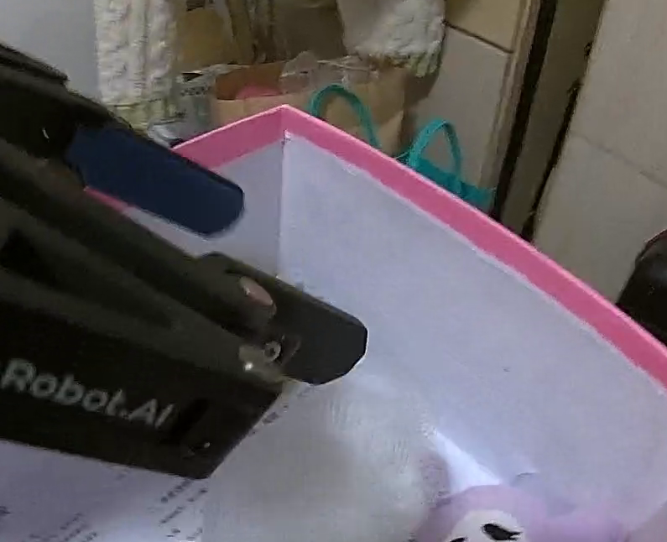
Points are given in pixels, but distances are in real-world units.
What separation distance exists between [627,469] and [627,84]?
738mm

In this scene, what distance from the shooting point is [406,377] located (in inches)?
10.53

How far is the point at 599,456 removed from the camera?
0.200 m

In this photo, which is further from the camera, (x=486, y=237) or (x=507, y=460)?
(x=507, y=460)

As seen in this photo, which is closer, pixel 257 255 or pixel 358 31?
pixel 257 255

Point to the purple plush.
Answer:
[519,535]

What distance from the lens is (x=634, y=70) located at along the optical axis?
2.482 feet

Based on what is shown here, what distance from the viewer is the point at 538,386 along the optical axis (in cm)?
21.2

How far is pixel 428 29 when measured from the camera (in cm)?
105.3

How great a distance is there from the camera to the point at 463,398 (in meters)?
0.245

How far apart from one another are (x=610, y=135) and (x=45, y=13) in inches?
45.60

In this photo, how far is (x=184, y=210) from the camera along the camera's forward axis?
0.596 ft

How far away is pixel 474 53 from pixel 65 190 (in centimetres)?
108.9

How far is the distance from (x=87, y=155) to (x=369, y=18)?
980 mm

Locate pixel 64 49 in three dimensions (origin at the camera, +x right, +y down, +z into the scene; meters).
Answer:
(-0.601, -0.547, 1.304)

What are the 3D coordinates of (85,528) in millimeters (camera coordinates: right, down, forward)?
(-98, 98, 218)

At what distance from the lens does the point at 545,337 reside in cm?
20.2

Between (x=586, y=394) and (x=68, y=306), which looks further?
(x=586, y=394)
